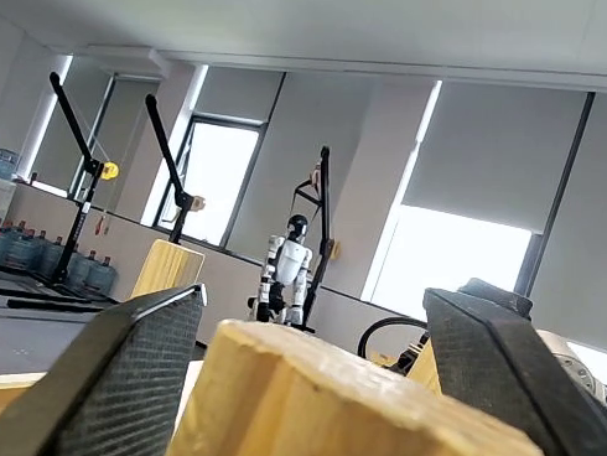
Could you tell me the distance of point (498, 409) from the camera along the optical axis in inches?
2.37

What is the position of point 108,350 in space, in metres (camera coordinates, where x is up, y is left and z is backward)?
(-0.020, 0.031, -0.061)

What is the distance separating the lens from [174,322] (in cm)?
8.3

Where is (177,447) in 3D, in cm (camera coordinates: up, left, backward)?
(-3.8, 2.2, -6.3)

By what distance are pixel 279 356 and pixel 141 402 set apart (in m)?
0.029

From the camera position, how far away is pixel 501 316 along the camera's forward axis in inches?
2.82

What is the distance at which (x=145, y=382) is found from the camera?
6.8cm

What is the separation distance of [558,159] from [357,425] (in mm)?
2909

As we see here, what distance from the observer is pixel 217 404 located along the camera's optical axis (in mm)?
61

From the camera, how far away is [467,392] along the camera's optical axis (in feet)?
0.235

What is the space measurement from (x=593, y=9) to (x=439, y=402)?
2553 mm

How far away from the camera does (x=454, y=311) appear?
8.1cm

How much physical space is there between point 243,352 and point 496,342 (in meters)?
0.044

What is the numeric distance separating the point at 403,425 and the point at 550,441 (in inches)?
0.78

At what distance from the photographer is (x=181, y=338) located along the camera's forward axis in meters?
0.087

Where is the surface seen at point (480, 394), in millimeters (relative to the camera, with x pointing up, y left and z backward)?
(-31, -33, -66)

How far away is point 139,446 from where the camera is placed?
66mm

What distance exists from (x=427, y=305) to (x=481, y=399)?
0.035m
